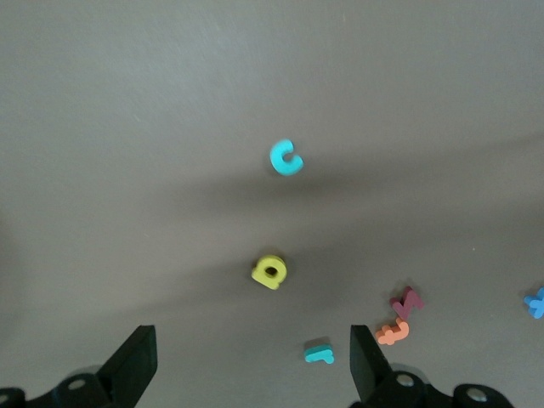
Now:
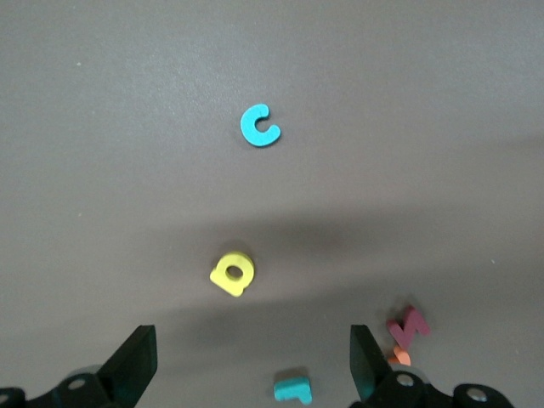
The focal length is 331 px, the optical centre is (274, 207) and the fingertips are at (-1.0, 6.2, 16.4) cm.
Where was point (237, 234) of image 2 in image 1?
[270, 241]
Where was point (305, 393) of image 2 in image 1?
[329, 356]
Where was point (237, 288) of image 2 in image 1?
[274, 283]
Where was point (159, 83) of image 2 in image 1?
[201, 127]
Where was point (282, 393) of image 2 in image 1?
[311, 356]
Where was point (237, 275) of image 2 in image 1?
[273, 273]
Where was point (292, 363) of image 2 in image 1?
[318, 334]
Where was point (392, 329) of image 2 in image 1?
[394, 305]
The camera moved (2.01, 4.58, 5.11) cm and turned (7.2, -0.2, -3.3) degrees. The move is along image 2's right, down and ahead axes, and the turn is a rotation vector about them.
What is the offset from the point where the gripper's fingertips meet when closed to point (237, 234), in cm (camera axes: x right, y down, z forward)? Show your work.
In image 1: (270, 241)
Lens distortion: small
With the camera's turn undone = (270, 241) rotated by (-7.2, 0.2, 3.3) degrees = (268, 284)
Shift in y = 284 - 234 = 50 px
Pixels from centre = 284 - 207 = 77 px
Depth = (focal length × move down - pixels from centre × move ahead) / shift = (331 × 4.58 - 77 × 5.11) / 50 = (1515.98 - 393.47) / 50 = 1122.51 / 50 = 22.5 cm
Right of the camera = (x - centre x) × depth / focal length = (237 - 274) × 22.5 / 331 = -2.5 cm
Down from the camera = (y - centre y) × depth / focal length = (234 - 207) × 22.5 / 331 = 1.8 cm
Offset = (right, down, depth) - fingertips = (-2.5, 1.8, 22.5) - (-1.0, 6.2, 16.4) = (-1.5, -4.4, 6.1) cm
Is that point where the fingertips would close? no
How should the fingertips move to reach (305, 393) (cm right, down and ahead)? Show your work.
In image 1: (329, 356)
Lens distortion: small
With the camera's turn undone = (329, 356) rotated by (-7.2, 0.2, 3.3) degrees = (324, 413)
Shift in y = 413 - 393 = 20 px
Pixels from centre = 413 - 207 = 206 px
Depth = (focal length × move down - pixels from centre × move ahead) / shift = (331 × 4.58 - 206 × 5.11) / 20 = (1515.98 - 1052.66) / 20 = 463.32 / 20 = 23.2 cm
Right of the camera = (x - centre x) × depth / focal length = (305 - 274) × 23.2 / 331 = 2.2 cm
Down from the camera = (y - centre y) × depth / focal length = (393 - 207) × 23.2 / 331 = 13.0 cm
Offset = (right, down, depth) - fingertips = (2.2, 13.0, 23.2) - (-1.0, 6.2, 16.4) = (3.2, 6.8, 6.8) cm
Is that point where the fingertips would close? no
